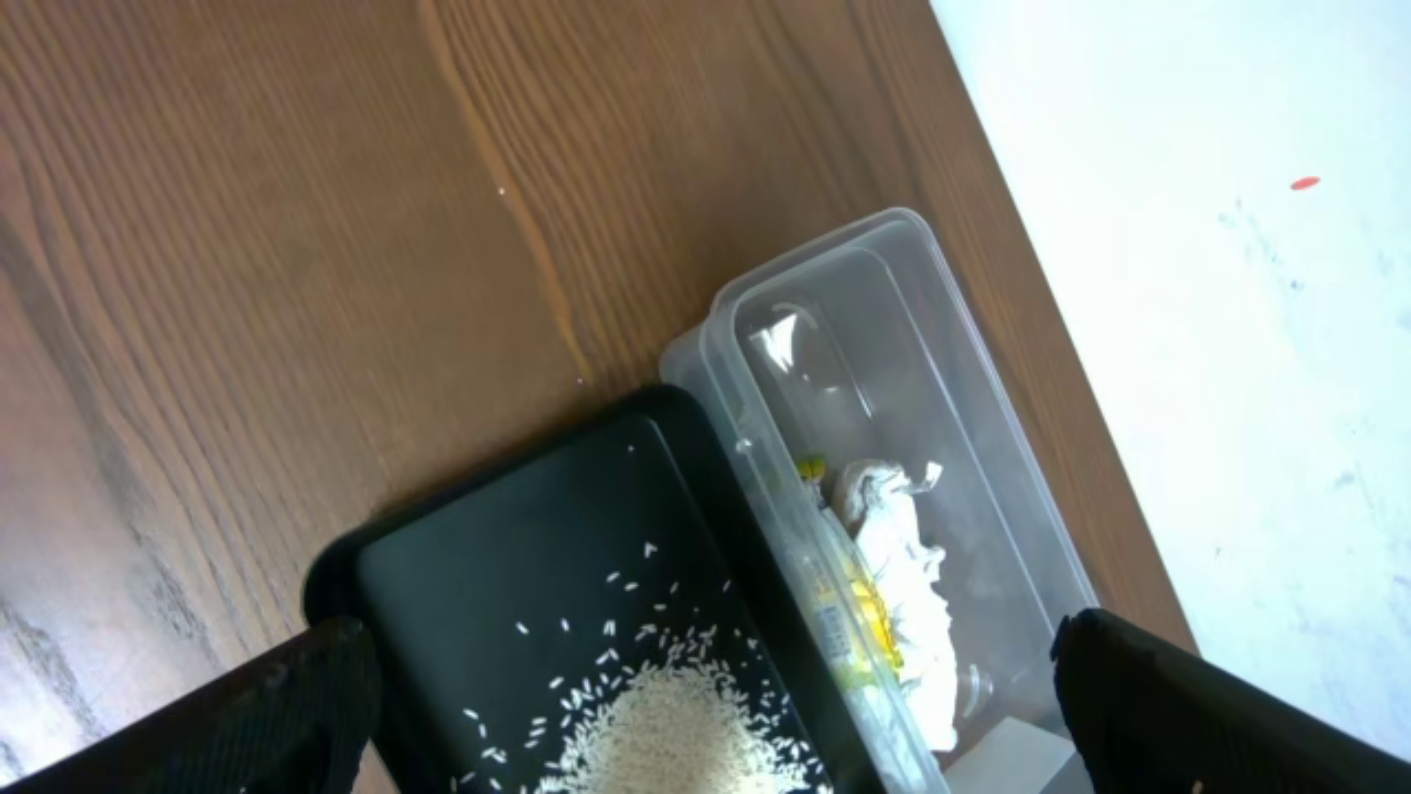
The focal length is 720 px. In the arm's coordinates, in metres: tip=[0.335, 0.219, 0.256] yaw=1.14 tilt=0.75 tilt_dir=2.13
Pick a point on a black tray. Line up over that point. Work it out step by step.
Black tray: at (497, 559)
Going straight down, the gripper lands at: (446, 548)
Error right in the picture ≈ 0.024 m
Error up in the picture ≈ -0.006 m
Picture right, in the arm's axes = (cos(yaw), sin(yaw)) = (cos(1.14), sin(1.14)) = (0.418, 0.909)
Picture up, in the arm's axes = (-sin(yaw), cos(yaw)) = (-0.909, 0.418)
Move = error right × picture right + error up × picture up = 0.024 × (0.418, 0.909) + (-0.006) × (-0.909, 0.418) = (0.015, 0.019) m
New position = tip + move = (0.335, 0.219) + (0.015, 0.019) = (0.350, 0.238) m
Distance to move = √(0.015² + 0.019²) = 0.024 m
Already lined up (within 0.02 m)? 0.024 ≥ 0.02, so no
